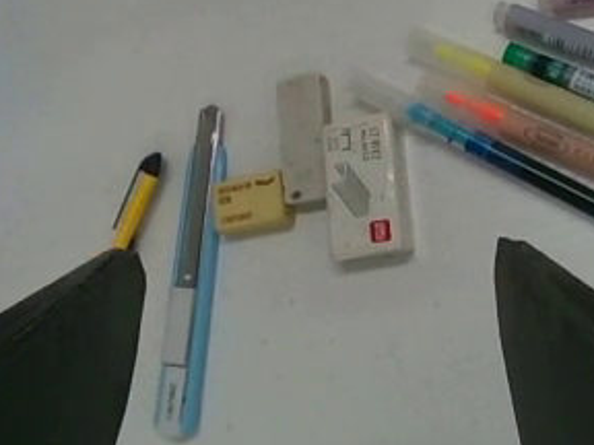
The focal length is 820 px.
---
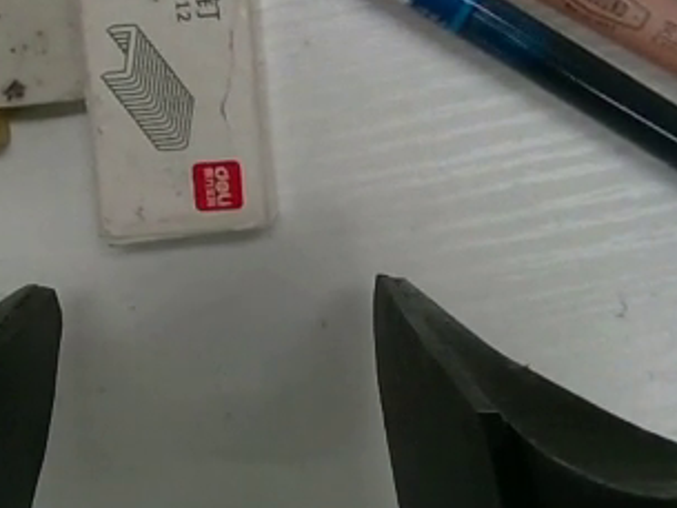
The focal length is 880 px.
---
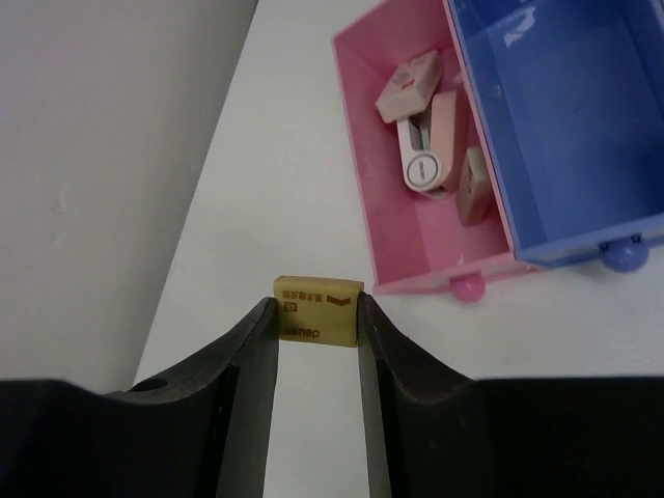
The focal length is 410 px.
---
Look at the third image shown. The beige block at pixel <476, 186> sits 21.1 cm from the camera.
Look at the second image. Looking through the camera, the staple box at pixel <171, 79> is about 14.5 cm away.
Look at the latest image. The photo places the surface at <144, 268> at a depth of 51.2 cm.
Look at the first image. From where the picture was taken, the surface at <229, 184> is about 34.8 cm away.
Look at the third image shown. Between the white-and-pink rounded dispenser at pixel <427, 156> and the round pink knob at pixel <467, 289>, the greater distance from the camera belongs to the white-and-pink rounded dispenser.
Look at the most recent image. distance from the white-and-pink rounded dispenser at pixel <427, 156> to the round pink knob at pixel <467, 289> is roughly 8.8 cm
